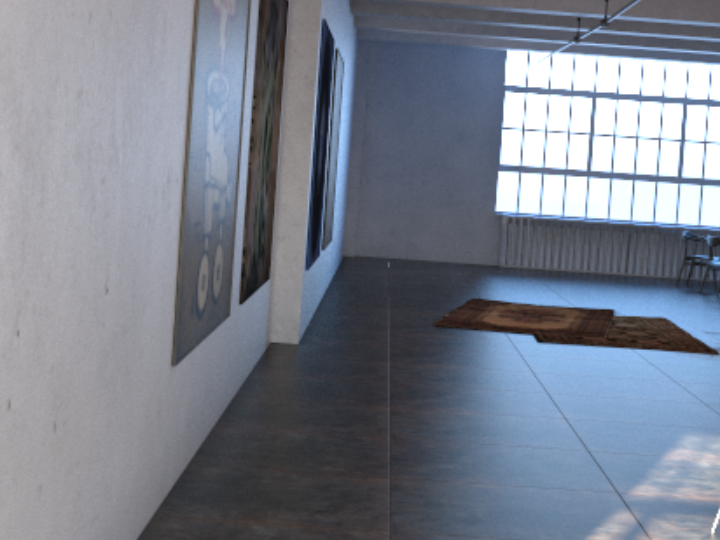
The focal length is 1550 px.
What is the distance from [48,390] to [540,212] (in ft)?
71.9

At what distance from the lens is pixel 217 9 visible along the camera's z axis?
7.28 meters

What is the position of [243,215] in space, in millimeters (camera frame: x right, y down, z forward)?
(-707, -332, 9476)

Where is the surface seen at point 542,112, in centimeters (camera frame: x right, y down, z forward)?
(304, -262, 2559)

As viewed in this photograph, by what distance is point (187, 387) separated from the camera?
286 inches

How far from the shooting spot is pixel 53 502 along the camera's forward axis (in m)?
4.35

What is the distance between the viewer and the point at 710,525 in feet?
22.6

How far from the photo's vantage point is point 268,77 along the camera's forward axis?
10.5 metres

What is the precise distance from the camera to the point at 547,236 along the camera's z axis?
25400 millimetres

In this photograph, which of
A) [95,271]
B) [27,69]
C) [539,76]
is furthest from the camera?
[539,76]

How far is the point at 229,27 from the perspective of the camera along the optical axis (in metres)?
7.86

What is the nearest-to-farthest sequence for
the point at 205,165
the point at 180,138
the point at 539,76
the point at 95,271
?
the point at 95,271 → the point at 180,138 → the point at 205,165 → the point at 539,76

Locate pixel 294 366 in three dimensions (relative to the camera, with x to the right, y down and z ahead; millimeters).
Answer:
(-474, 698, 11328)

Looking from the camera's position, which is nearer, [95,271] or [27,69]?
[27,69]

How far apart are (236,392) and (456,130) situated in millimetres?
16112

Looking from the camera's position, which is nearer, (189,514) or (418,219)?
(189,514)

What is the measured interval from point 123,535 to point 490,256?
20.2 meters

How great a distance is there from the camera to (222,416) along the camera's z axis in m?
8.93

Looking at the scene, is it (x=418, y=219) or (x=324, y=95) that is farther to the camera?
(x=418, y=219)

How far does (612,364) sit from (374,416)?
400cm

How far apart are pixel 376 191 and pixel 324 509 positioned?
19057mm

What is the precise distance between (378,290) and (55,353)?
47.7 ft

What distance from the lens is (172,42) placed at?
5952 millimetres
